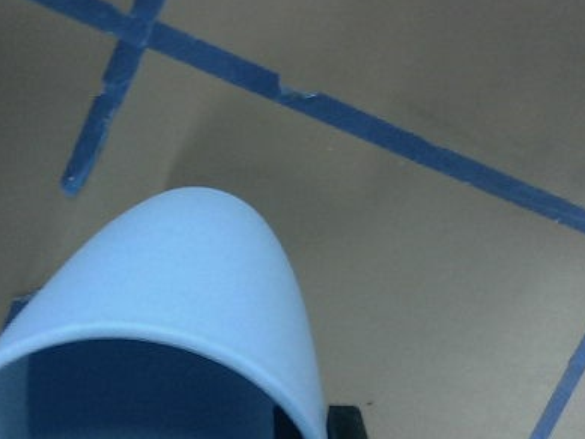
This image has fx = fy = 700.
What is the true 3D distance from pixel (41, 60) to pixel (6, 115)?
Roughly 2.3 cm in a straight line.
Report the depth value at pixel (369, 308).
It's 29.8 cm away.
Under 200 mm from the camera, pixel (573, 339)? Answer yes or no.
no
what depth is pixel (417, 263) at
Looks like 29.8 cm.
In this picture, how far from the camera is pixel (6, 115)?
Depth: 23.7 cm.
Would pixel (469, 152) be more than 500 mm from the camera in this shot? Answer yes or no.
no
